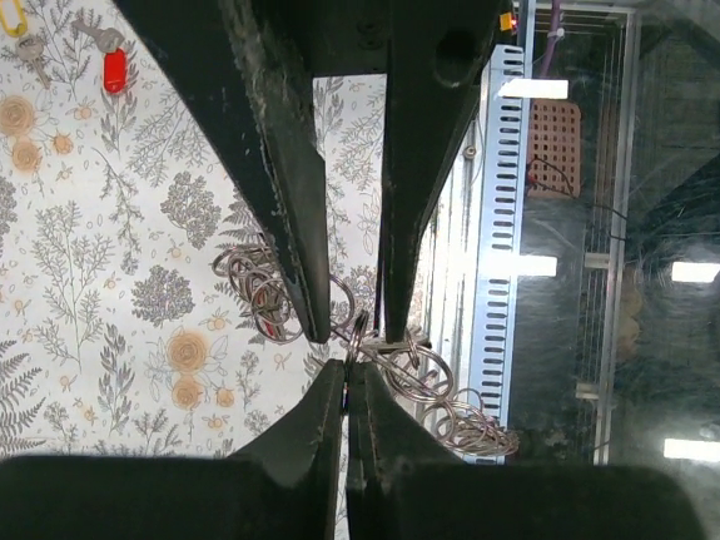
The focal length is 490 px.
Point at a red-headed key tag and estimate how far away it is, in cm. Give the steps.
Pixel: (115, 63)
Opposite edges: (115, 51), (115, 93)
Size in the image = 93 − 51 = 42 px
True size ≈ 4.2 cm
Depth = focal length × true size / size in the image = 490 × 4.2 / 42 = 49.0 cm
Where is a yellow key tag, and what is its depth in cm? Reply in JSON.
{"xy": [11, 21], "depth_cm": 47.3}
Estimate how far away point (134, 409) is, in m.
0.48
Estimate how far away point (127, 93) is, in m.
0.47
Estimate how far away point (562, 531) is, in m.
0.03
